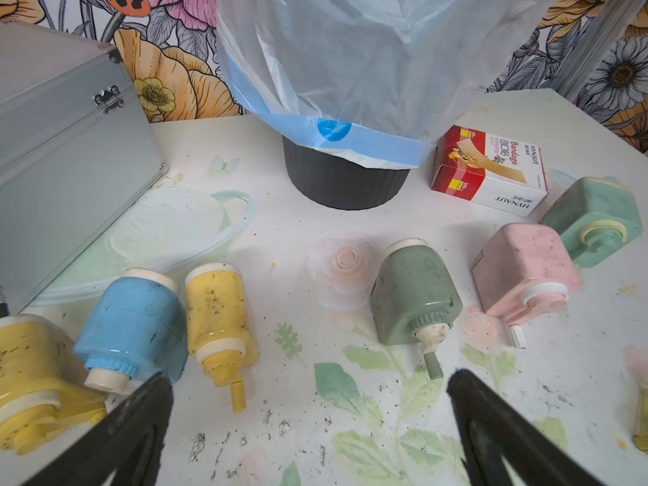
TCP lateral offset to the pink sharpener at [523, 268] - Right by 18.7 centimetres.
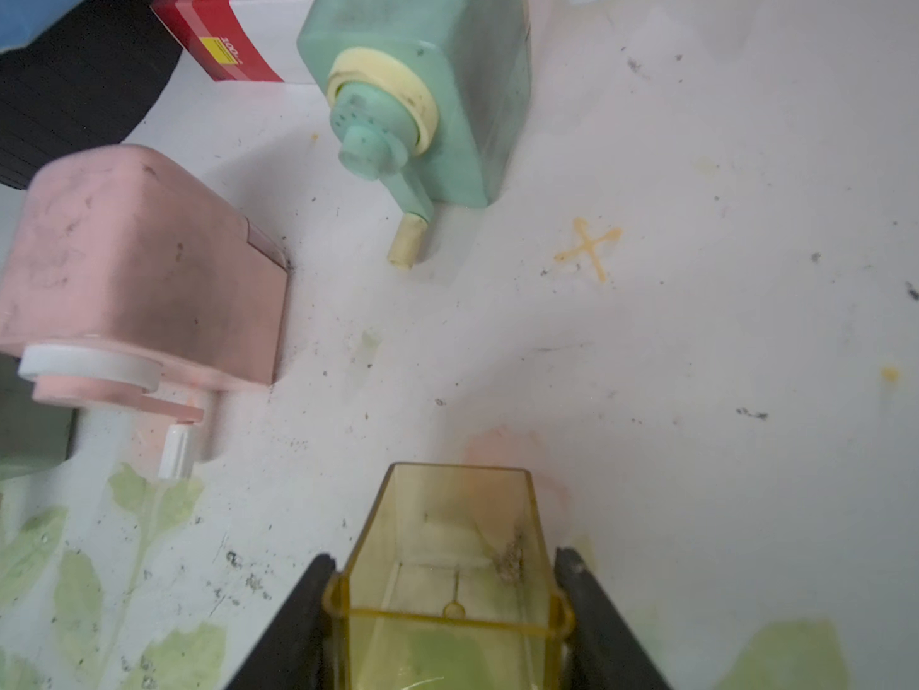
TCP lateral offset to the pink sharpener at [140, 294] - Left by 8.9 centimetres.
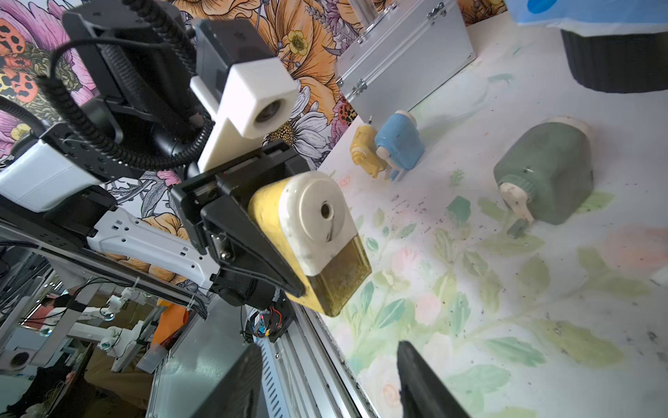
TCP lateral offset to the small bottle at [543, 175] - Right by 19.7 centimetres.
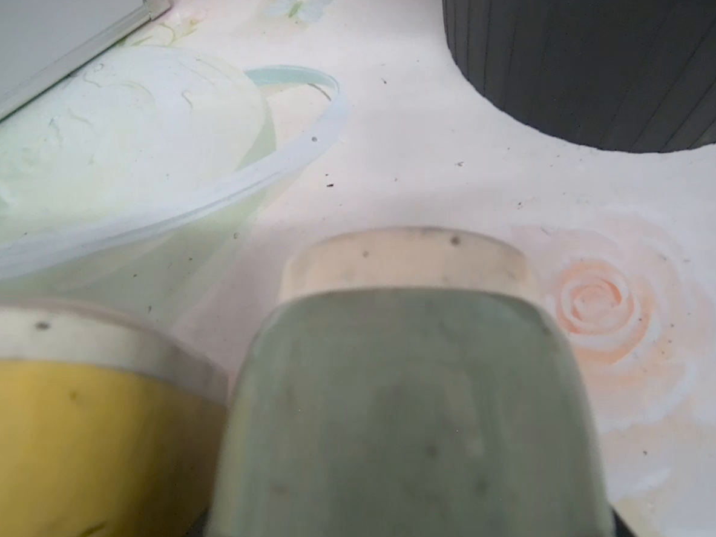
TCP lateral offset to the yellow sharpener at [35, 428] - Left by 5.7 centimetres.
